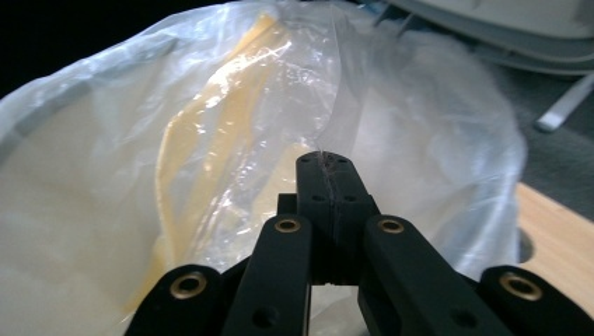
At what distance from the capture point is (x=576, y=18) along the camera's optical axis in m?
0.083

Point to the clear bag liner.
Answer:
(392, 118)

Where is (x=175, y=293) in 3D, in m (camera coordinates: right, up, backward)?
(-0.022, -0.023, -0.056)

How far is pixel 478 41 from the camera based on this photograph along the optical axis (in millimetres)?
125

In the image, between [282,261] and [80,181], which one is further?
[80,181]

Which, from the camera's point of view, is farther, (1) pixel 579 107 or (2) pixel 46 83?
(1) pixel 579 107

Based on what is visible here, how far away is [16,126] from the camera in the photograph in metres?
0.136

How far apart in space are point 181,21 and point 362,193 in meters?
0.150

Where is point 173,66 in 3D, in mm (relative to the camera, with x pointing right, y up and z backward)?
(-72, 59, -177)

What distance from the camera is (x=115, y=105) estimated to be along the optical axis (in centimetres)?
16.8

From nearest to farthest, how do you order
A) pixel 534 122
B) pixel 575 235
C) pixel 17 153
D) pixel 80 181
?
pixel 17 153, pixel 80 181, pixel 575 235, pixel 534 122

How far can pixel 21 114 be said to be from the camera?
13.8 centimetres

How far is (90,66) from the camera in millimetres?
154

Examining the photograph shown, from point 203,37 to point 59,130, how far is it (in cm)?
9.1

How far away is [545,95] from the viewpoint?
135.6cm

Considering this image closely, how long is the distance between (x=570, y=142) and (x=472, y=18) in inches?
58.30

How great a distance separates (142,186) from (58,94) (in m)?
0.070

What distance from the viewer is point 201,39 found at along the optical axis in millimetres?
176
